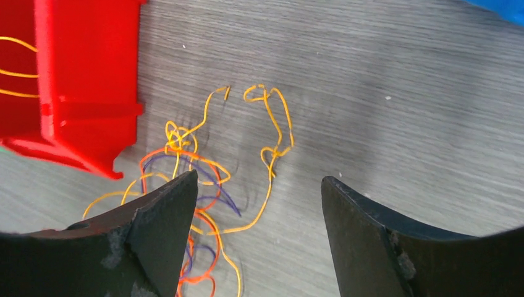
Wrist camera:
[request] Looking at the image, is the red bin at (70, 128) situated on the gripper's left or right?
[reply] left
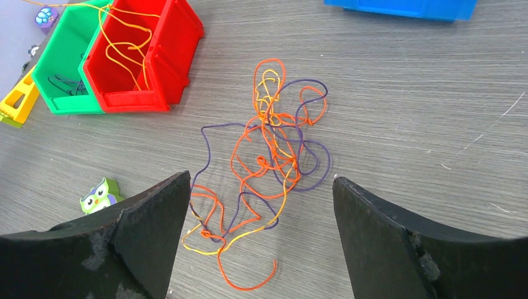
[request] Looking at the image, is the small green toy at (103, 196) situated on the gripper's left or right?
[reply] left
